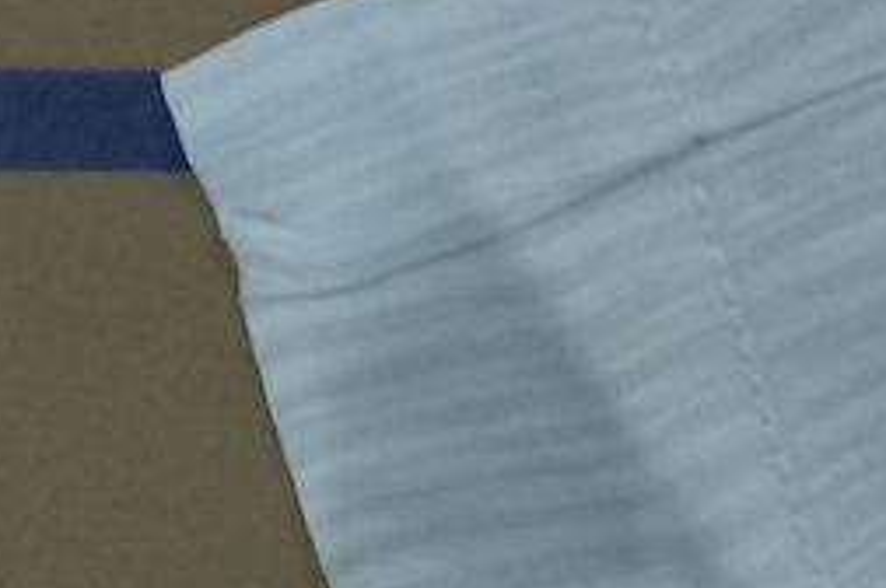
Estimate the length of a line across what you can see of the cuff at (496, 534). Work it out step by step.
Actual size ≈ 4.5 cm
Edges: (332, 587), (766, 449)
Size in pixels = √((766 - 332)² + (587 - 449)²) = 455 px
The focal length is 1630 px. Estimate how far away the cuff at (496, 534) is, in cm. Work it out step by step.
Depth = focal length × actual size / size in pixels = 1630 × 4.5 / 455 = 16.1 cm
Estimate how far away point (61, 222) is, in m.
0.158
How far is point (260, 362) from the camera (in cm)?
15.9
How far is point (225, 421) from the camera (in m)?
0.160
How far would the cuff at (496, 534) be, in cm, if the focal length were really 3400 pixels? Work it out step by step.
Depth = focal length × actual size / size in pixels = 3400 × 4.5 / 455 = 33.6 cm
